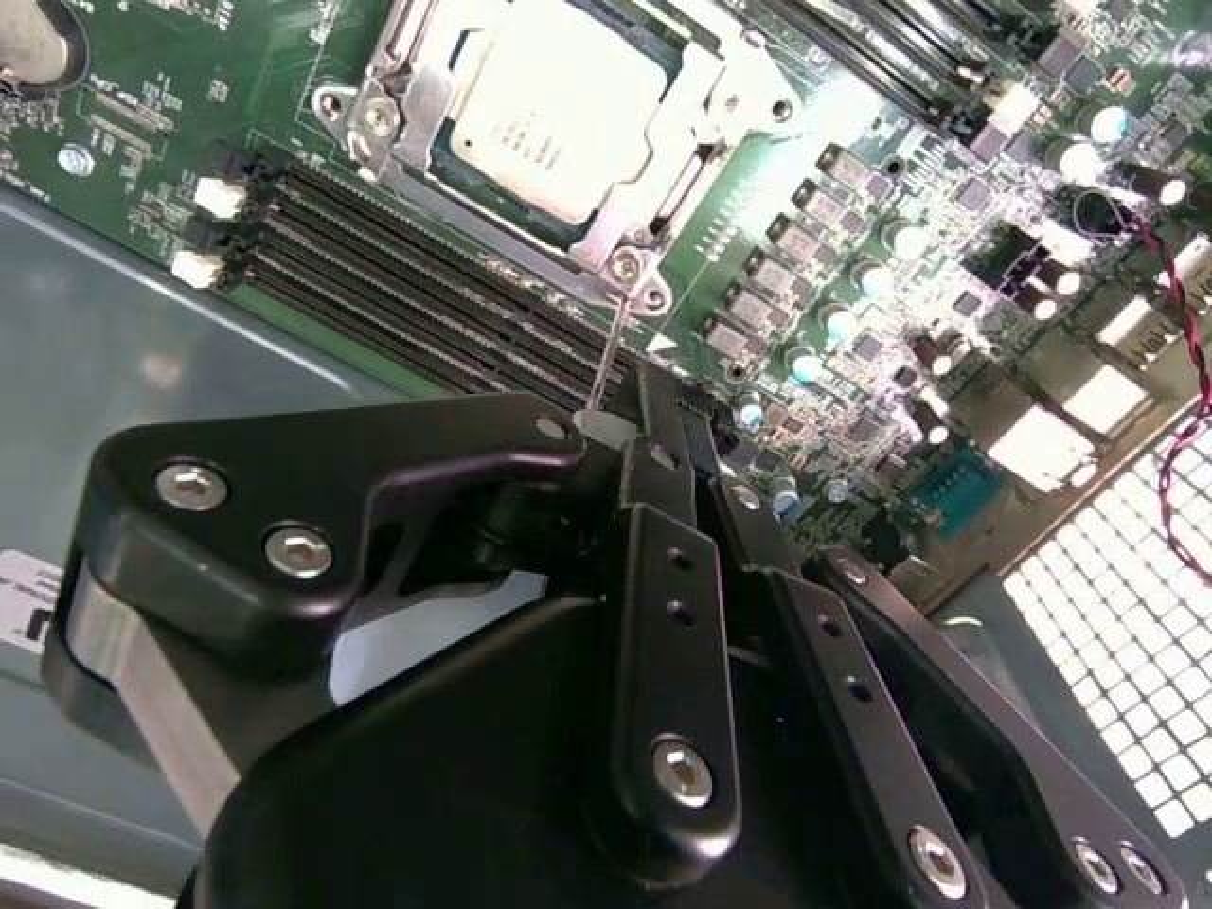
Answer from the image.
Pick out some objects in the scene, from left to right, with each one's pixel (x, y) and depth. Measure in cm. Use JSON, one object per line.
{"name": "black memory slot", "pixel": [271, 277], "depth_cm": 20.1}
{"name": "black memory slot", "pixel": [353, 209], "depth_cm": 19.3}
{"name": "black memory slot", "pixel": [419, 288], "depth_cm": 20.3}
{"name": "black memory slot", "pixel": [419, 315], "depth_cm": 20.7}
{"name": "cylindrical capacitor", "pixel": [748, 409], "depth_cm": 21.3}
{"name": "cylindrical capacitor", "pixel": [783, 491], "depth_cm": 22.7}
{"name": "cylindrical capacitor", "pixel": [803, 364], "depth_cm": 20.5}
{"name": "cylindrical capacitor", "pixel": [836, 319], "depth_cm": 19.8}
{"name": "black memory slot", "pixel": [841, 44], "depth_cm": 17.1}
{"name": "cylindrical capacitor", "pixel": [873, 279], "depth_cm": 19.3}
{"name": "cylindrical capacitor", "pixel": [908, 241], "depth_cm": 18.8}
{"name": "green motherboard", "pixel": [908, 271], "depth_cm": 19.9}
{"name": "cylindrical capacitor", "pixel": [926, 349], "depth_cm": 20.4}
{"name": "cylindrical capacitor", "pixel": [928, 423], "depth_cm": 21.4}
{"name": "cylindrical capacitor", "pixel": [1034, 302], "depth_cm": 19.2}
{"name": "cylindrical capacitor", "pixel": [1057, 277], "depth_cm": 18.8}
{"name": "cylindrical capacitor", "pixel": [1080, 163], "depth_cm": 17.7}
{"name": "cylindrical capacitor", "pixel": [1103, 124], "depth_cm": 17.3}
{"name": "cylindrical capacitor", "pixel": [1148, 182], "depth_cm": 18.1}

